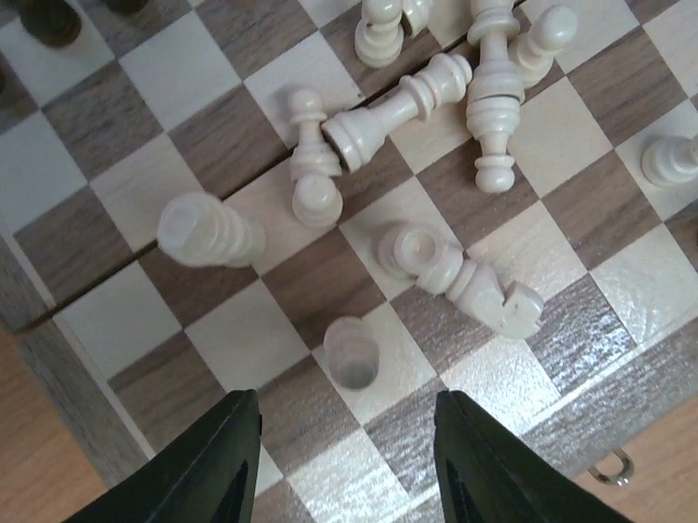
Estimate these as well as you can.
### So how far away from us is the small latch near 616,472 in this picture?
~15.2 centimeters

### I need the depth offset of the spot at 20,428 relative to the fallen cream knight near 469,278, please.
~4.0 centimeters

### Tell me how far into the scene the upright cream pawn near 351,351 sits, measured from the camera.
~11.2 centimeters

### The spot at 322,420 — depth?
~14.1 centimeters

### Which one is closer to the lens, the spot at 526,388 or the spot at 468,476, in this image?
The spot at 468,476

